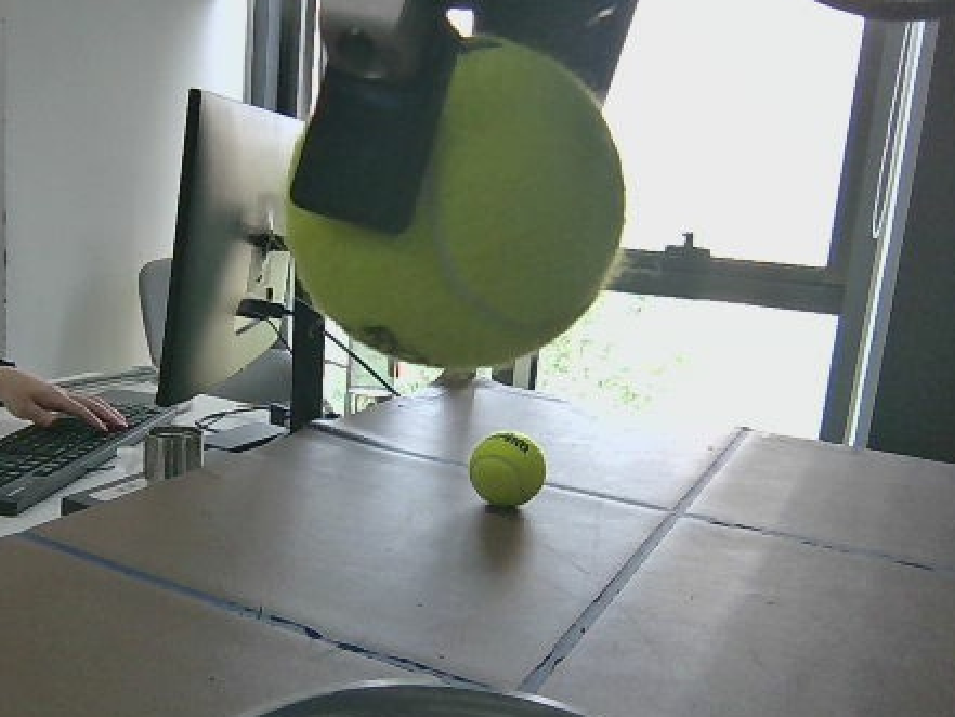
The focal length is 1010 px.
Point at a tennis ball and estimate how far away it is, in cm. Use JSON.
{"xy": [505, 462], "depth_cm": 86.3}
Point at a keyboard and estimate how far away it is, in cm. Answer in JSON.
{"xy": [33, 462], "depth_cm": 119.2}
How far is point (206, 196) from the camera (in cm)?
102.7
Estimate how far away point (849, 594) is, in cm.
74.6
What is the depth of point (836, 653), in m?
0.65
